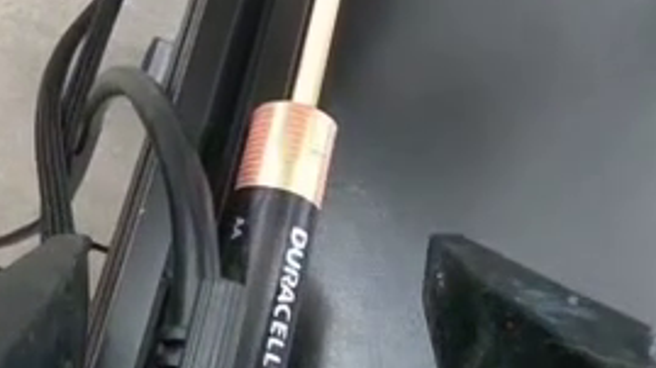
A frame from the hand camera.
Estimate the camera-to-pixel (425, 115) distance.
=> ~172 mm
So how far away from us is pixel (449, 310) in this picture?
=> ~102 mm
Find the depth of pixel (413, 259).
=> ~161 mm
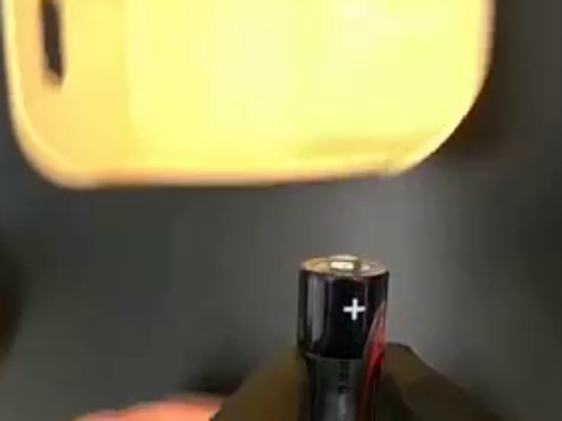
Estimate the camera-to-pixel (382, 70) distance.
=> ~245 mm
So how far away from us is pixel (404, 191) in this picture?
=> ~248 mm
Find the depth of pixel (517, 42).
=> ~229 mm
